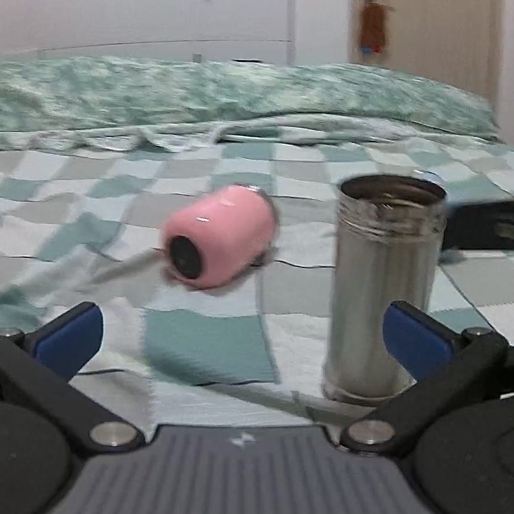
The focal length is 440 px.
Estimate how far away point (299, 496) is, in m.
0.05
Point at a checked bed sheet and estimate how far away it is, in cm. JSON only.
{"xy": [10, 216], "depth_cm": 56.4}
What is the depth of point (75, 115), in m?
1.01
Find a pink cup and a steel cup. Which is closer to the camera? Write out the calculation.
Pink cup: pixel (220, 237), depth ~ 39.1 cm
Steel cup: pixel (382, 287), depth ~ 23.5 cm
Compare the depths: 23.5 < 39.1
Answer: steel cup
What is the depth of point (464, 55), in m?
2.12
